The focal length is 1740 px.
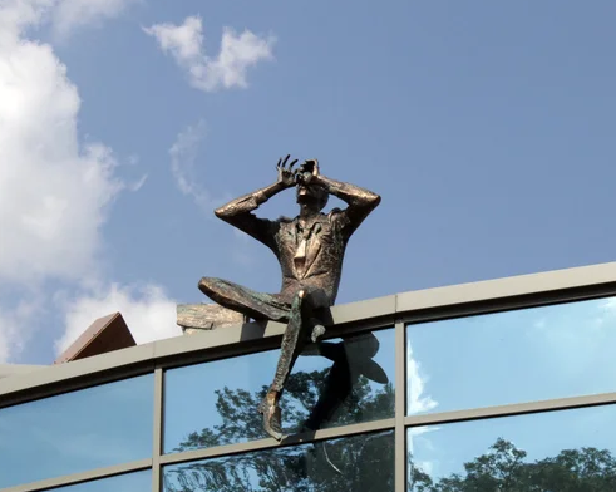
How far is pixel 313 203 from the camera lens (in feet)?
52.5

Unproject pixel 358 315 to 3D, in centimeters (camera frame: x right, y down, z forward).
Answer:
(43, 60, 1500)

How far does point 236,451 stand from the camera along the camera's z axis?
15274mm

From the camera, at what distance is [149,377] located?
52.7 ft

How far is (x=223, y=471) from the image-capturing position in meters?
15.3

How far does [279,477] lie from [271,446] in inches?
11.2

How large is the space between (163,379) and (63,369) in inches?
45.7

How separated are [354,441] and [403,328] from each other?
3.42ft

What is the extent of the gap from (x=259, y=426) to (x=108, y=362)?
1.79 m

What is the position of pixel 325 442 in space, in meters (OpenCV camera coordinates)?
(0.15, 1.68, 14.88)

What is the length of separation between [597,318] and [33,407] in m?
5.68

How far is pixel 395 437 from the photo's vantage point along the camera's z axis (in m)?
14.5

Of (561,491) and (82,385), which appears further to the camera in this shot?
(82,385)

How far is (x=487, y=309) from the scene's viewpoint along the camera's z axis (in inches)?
574

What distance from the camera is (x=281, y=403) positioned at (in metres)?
15.2

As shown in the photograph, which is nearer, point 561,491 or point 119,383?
point 561,491

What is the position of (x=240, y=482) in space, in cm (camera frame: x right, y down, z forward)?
(-59, 206, 1517)

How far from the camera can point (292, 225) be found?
16.0 meters

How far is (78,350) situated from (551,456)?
9346mm

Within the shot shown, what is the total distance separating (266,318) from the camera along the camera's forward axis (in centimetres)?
1534
